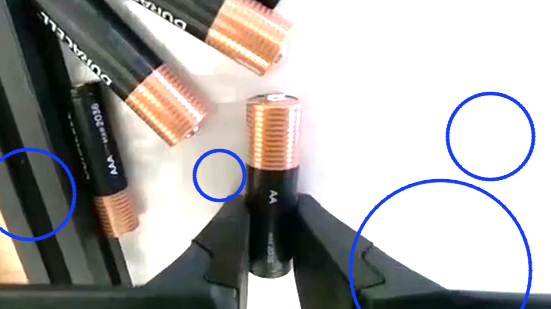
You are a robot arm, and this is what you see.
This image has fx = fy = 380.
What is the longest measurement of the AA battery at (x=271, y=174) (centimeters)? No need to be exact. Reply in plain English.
Judging from the image, the AA battery at (x=271, y=174) is about 5 cm long.
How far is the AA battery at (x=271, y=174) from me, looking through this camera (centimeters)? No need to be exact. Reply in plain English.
The distance from the camera to the AA battery at (x=271, y=174) comes out to 9 cm.
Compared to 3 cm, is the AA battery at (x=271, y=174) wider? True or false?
false
